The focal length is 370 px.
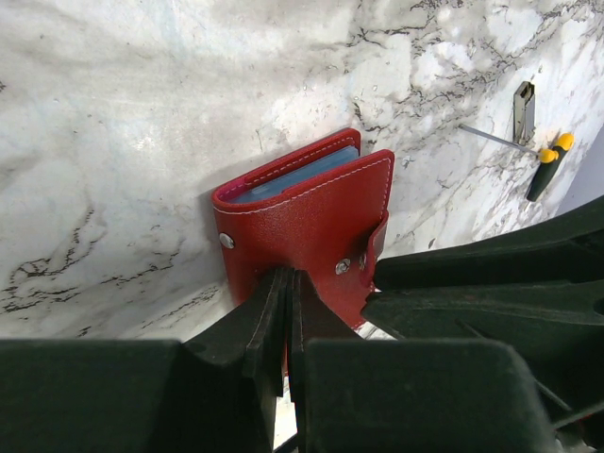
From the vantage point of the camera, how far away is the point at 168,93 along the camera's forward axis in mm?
102

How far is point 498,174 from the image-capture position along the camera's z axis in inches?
12.69

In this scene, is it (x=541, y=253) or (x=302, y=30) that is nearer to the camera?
(x=302, y=30)

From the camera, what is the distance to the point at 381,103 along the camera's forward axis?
167 mm

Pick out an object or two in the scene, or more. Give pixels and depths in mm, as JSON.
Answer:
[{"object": "card holder", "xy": [306, 216], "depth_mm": 138}, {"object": "small screwdriver", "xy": [548, 163], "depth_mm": 393}]

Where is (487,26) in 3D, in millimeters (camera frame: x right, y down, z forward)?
(99, -111, 199)

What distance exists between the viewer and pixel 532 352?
131mm

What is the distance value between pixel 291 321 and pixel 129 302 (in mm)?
66

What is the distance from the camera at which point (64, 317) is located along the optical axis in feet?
0.366

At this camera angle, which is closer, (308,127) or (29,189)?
(29,189)

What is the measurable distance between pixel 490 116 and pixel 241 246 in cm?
21.4

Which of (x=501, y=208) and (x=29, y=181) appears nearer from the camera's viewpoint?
(x=29, y=181)

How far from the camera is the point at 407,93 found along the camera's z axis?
0.177 metres

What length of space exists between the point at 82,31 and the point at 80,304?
7.7 centimetres

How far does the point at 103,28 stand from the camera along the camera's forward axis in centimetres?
8.5

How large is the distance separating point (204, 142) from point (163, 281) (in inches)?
2.02

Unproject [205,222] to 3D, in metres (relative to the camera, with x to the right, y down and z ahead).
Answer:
(-0.035, -0.003, 0.131)

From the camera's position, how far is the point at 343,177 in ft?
0.461
